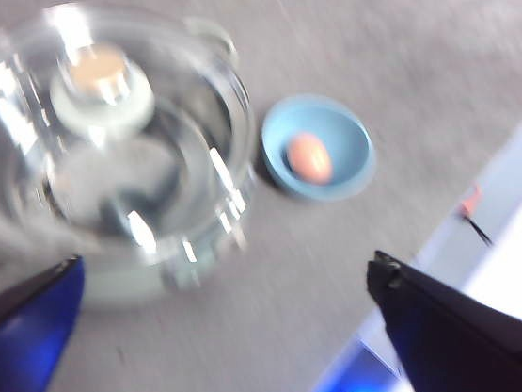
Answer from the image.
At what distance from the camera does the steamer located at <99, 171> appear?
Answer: 17.4in
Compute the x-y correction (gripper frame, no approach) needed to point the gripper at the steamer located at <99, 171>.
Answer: left by 5.2in, down by 2.9in
